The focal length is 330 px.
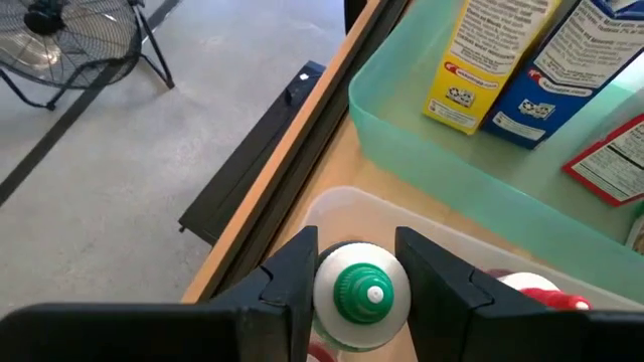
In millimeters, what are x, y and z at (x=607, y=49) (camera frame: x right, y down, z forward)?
(132, -63, 151)

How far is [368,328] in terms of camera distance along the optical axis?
8.4 cm

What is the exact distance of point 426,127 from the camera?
252 mm

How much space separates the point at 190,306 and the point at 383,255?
0.061m

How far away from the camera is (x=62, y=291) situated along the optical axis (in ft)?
3.436

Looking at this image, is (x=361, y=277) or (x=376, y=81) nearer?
(x=361, y=277)

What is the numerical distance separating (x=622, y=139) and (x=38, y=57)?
1.558 meters

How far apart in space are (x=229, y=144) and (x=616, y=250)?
46.84 inches

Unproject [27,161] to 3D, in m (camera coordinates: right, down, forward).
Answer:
(-1.152, -0.089, 1.248)

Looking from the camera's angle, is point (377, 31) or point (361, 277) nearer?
point (361, 277)

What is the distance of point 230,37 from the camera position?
4.731ft

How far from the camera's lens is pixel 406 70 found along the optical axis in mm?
268

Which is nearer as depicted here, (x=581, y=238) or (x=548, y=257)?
(x=581, y=238)

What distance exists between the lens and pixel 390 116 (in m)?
0.258

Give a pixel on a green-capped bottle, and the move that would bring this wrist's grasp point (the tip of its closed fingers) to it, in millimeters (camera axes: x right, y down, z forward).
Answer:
[363,295], offset (-1, 8, -29)

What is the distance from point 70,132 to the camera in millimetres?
1290

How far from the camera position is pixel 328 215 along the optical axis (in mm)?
182

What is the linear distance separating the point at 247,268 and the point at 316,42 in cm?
137.4
